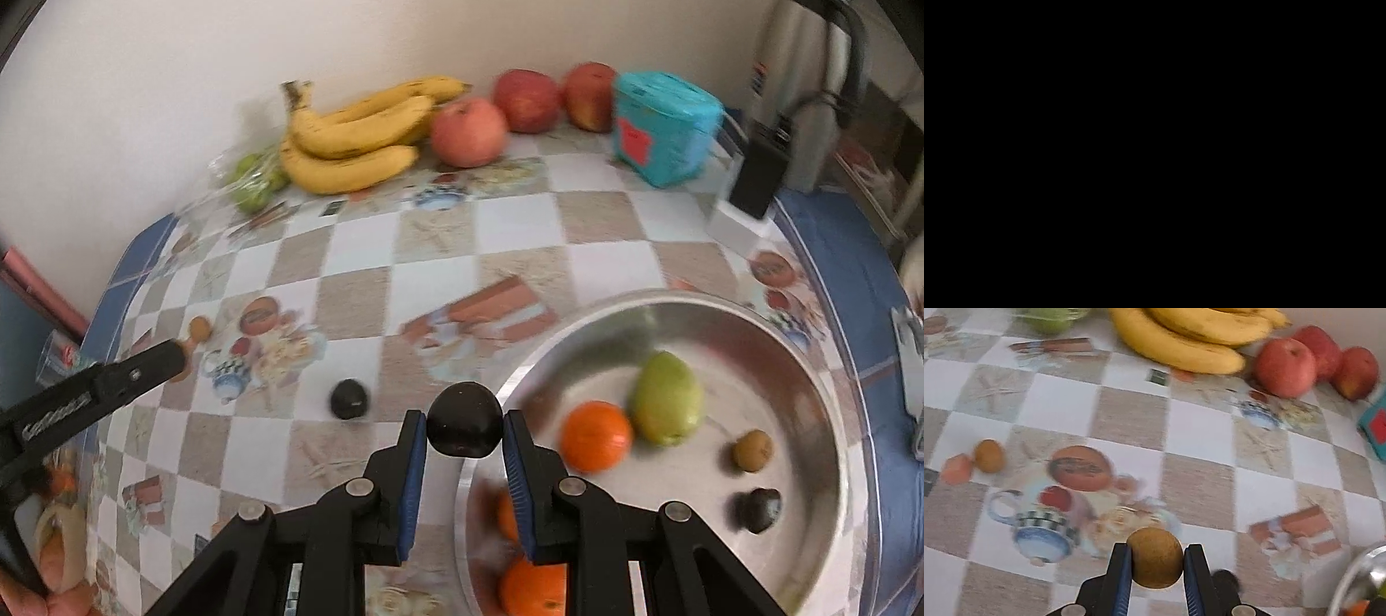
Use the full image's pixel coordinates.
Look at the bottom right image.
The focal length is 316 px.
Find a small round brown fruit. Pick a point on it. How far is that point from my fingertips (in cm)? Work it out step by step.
Where the fingertips would meet: at (1153, 551), depth ≈ 13.1 cm
Small round brown fruit: at (1155, 567), depth ≈ 11.7 cm
Forward = object depth − fingertip depth = 11.7 − 13.1 = -1.4 cm
Right of the fingertips ≈ 0.1 cm
Down from the fingertips ≈ 0.3 cm
Distance = √(forward² + right² + down²) = √((-1.4)² + 0.1² + 0.3²) = 1.4 cm
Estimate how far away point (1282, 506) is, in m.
0.268
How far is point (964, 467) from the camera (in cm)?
22.3
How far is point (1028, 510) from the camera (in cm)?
22.0
